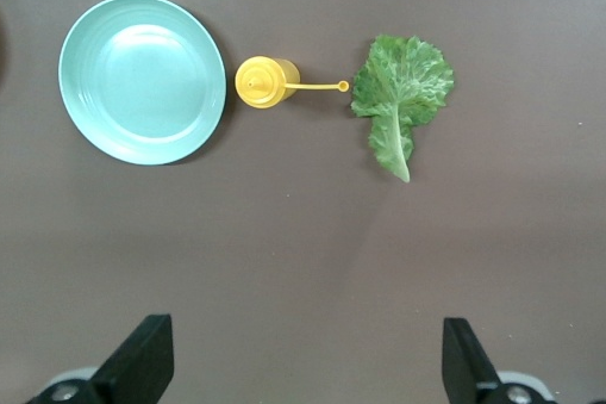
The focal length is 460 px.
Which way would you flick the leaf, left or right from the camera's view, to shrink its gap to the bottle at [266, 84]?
left
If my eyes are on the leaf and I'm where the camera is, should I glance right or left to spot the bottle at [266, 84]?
left
